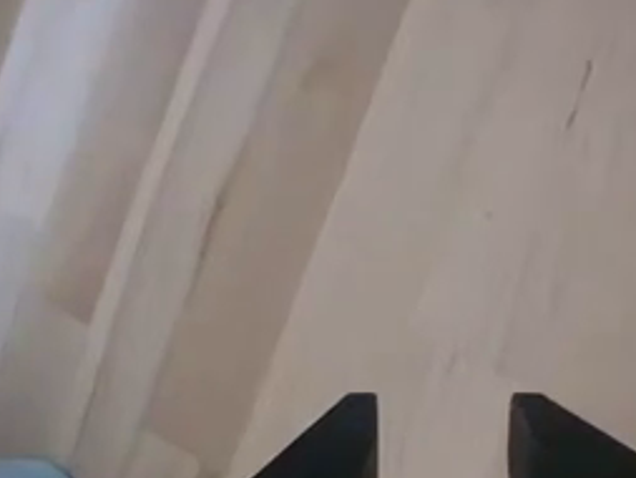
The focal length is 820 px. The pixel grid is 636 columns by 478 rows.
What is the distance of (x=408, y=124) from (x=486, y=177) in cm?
3.7

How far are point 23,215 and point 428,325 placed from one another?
212mm

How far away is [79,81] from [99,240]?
78 millimetres

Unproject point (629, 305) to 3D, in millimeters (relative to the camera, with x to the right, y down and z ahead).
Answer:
(99, 21, 251)

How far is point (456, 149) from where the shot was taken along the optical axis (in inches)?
11.40

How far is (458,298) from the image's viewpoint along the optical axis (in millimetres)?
279

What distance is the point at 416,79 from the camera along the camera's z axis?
30.2cm

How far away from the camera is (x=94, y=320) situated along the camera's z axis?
360 mm

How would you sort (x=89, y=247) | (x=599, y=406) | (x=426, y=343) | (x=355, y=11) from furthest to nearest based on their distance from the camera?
(x=89, y=247) > (x=355, y=11) > (x=426, y=343) > (x=599, y=406)

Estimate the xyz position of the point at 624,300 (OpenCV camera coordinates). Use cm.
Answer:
(9.7, 1.9, 25.2)

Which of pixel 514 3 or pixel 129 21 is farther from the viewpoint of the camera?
pixel 129 21

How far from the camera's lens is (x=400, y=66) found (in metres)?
0.306

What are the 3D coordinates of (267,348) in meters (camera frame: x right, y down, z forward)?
(-0.019, 0.042, 0.314)

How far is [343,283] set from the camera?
0.994 feet

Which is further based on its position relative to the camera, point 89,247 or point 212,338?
point 89,247

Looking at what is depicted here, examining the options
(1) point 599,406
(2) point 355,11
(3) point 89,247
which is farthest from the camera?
(3) point 89,247

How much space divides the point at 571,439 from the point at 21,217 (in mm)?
351

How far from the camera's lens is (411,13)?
308 mm

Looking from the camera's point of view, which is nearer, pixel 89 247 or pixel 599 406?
pixel 599 406

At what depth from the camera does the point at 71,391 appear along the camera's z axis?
0.360 metres

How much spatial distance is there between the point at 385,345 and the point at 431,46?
0.111 metres

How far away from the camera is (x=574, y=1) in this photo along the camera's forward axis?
27.7cm

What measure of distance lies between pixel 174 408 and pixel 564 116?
0.188 meters
